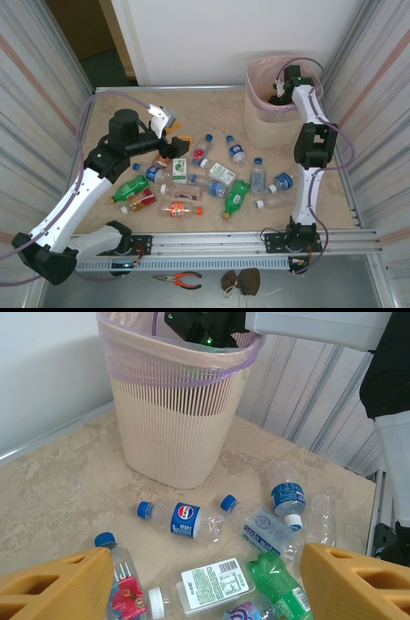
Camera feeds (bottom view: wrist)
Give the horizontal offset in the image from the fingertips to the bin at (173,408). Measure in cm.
Left: 4.9 cm.
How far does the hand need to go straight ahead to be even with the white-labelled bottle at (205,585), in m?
About 0.182 m.
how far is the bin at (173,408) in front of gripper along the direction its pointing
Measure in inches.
About 12.6 in.
